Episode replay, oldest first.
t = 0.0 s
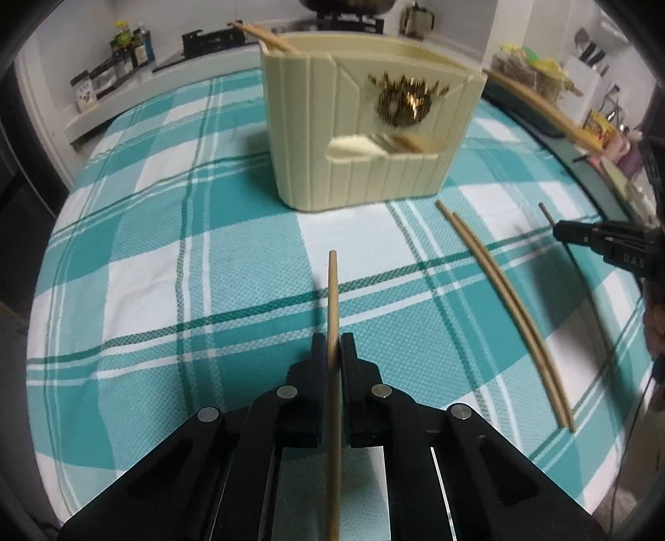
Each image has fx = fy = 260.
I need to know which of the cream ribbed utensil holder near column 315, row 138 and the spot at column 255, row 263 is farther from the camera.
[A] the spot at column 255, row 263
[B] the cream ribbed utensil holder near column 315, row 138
A
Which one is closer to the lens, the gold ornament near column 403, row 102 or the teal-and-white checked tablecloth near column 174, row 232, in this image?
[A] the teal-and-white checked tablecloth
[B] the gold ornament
B
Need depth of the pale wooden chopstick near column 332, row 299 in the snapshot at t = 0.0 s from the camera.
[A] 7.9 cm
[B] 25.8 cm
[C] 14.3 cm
C
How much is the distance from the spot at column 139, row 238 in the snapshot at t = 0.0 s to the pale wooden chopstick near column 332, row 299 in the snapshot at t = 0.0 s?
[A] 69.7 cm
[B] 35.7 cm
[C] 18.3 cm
C
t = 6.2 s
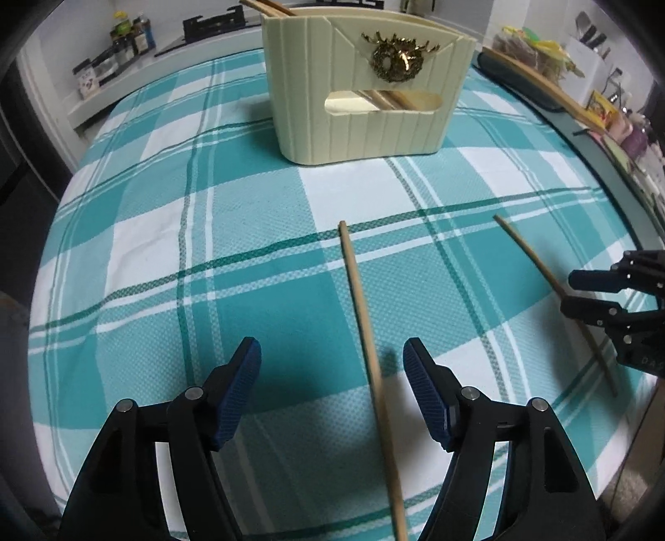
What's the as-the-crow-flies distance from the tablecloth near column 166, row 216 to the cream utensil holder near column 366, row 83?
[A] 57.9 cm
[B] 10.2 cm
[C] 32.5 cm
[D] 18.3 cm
D
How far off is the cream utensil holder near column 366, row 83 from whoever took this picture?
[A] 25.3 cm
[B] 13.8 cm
B
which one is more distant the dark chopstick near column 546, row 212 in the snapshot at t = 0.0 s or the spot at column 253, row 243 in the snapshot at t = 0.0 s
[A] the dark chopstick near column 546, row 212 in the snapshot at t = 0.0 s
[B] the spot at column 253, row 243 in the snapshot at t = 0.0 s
A
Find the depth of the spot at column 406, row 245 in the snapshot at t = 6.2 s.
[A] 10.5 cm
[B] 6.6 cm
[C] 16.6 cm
C
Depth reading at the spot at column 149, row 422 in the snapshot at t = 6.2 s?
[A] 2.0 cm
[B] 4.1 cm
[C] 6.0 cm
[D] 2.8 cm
C
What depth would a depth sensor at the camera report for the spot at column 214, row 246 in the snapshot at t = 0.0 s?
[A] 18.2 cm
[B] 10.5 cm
A
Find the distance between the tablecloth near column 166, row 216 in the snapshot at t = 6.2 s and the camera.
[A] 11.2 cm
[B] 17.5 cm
B
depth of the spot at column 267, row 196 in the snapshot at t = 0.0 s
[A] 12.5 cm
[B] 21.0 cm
B
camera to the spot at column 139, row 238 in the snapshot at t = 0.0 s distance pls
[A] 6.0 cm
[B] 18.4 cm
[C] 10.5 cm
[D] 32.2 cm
B
